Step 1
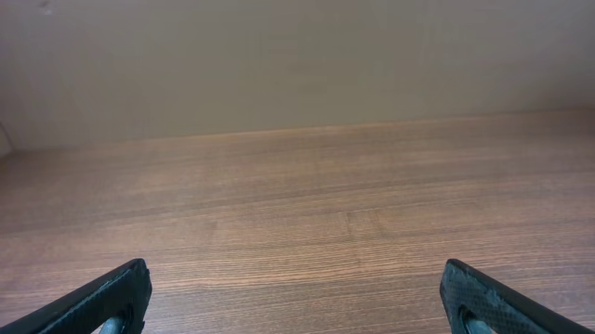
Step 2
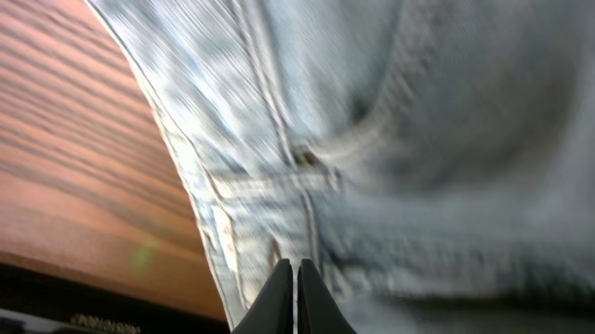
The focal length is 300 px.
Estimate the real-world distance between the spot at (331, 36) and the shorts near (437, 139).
5.3 cm.

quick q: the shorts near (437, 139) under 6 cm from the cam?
No.

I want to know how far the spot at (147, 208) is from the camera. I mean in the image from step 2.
15.5 cm.

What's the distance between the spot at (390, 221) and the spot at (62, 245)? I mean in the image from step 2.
19.6 cm.

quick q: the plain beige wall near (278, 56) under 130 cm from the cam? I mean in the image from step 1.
Yes.

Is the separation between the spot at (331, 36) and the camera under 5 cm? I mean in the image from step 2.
No.

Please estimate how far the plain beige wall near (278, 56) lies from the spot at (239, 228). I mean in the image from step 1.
32.4 cm.

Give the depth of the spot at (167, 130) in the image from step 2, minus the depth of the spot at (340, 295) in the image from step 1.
-16.0 cm.

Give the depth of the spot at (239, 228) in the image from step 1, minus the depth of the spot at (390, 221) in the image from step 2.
23.0 cm.

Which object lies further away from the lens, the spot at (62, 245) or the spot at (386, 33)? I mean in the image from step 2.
The spot at (62, 245).

